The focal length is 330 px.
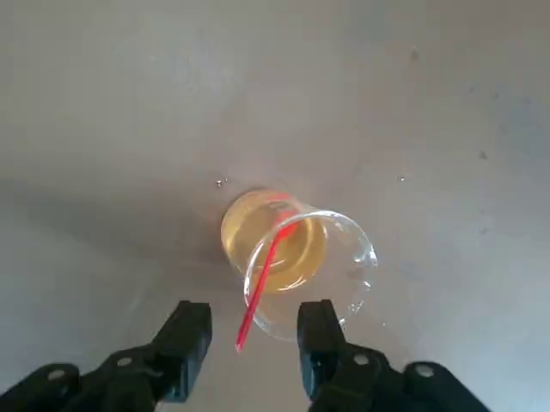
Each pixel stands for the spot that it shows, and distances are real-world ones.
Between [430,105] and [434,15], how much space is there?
0.237 ft

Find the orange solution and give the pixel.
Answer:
(271, 241)

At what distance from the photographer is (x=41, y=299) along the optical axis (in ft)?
0.758

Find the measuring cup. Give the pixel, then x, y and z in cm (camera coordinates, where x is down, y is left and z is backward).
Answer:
[296,262], at (4.1, -1.5, -25.9)

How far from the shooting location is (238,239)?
0.234 meters

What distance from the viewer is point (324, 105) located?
0.861 feet

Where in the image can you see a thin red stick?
[262, 278]

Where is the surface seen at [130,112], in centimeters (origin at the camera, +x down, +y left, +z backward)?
(-6.5, 9.9, -22.2)

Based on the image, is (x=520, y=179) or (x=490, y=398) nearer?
(x=520, y=179)

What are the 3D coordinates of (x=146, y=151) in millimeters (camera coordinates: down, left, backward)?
(-40, 91, -230)

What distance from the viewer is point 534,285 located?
1.290ft

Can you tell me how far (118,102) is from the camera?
0.218 metres

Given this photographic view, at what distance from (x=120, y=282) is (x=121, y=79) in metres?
0.143

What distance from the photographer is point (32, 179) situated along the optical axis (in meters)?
0.213

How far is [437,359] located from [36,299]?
0.390 meters

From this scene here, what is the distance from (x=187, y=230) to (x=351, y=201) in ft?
0.457

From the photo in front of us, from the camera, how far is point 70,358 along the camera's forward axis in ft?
0.808

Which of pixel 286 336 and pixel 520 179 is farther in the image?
pixel 520 179

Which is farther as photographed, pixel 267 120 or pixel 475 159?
pixel 475 159

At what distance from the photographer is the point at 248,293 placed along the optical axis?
173 millimetres
